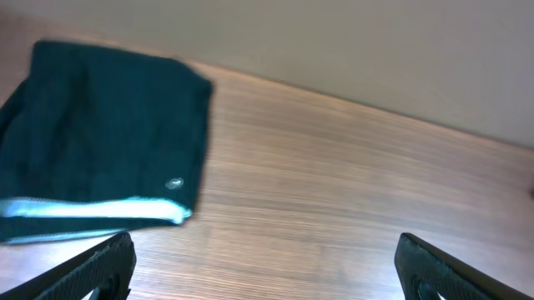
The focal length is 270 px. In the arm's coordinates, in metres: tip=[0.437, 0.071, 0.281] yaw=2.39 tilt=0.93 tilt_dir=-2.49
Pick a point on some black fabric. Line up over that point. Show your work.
Black fabric: pixel (104, 112)
Where the gripper would land: (215, 270)
Offset right in the image ~ -0.169 m
Offset up in the image ~ 0.191 m
Image right, in the arm's axes = (cos(yaw), sin(yaw)) = (cos(2.39), sin(2.39)) = (-0.731, 0.683)
Image up, in the arm's axes = (-sin(yaw), cos(yaw)) = (-0.683, -0.731)
Move = offset right * image right + offset up * image up = -0.169 * (-0.731, 0.683) + 0.191 * (-0.683, -0.731) = (-0.007, -0.255) m
New position = tip + move = (0.437, 0.071) + (-0.007, -0.255) = (0.430, -0.184) m
Length of the move = sqrt((-0.007)**2 + (-0.255)**2) = 0.255 m
Lined up before moving (within 0.02 m)? 0.255 >= 0.02, so no
